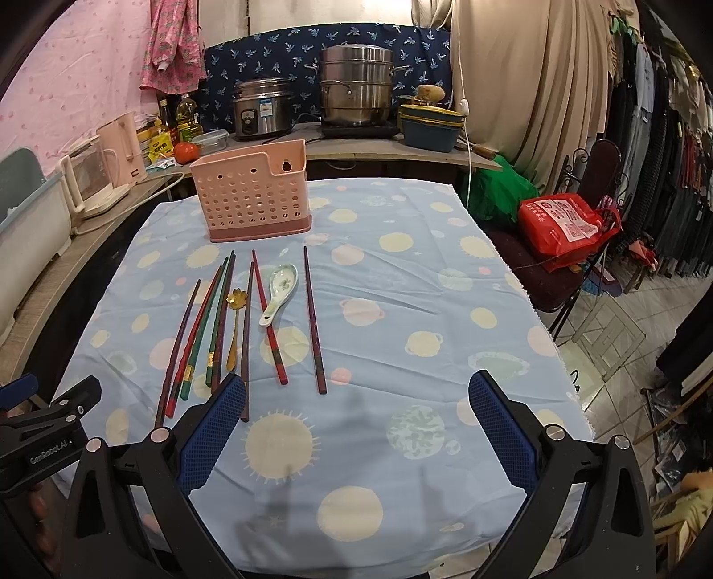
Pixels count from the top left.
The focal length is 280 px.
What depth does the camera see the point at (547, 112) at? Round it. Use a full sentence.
In this image, the depth of the point at (547, 112) is roughly 33 in.

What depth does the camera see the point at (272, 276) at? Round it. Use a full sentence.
In this image, the depth of the point at (272, 276) is roughly 14 in.

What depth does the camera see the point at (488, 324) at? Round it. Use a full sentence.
In this image, the depth of the point at (488, 324) is roughly 12 in.

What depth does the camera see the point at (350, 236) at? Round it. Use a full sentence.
In this image, the depth of the point at (350, 236) is roughly 17 in.

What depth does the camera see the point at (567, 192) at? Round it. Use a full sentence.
In this image, the depth of the point at (567, 192) is roughly 38 in.

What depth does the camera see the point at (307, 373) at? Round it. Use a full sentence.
In this image, the depth of the point at (307, 373) is roughly 10 in.

